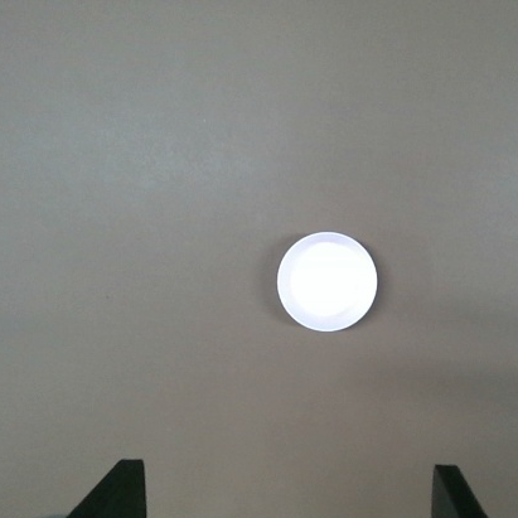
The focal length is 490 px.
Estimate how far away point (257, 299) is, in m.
0.639
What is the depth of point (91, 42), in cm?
58.6
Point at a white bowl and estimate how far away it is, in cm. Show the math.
Pixel: (325, 276)
Edge pixels: (277, 281), (376, 281)
Size in the image = 376 - 277 = 99 px
Actual size ≈ 12.3 cm
Depth = focal length · actual size / size in the image = 490 · 12.3 / 99 = 60.9 cm
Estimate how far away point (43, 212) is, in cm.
62.1
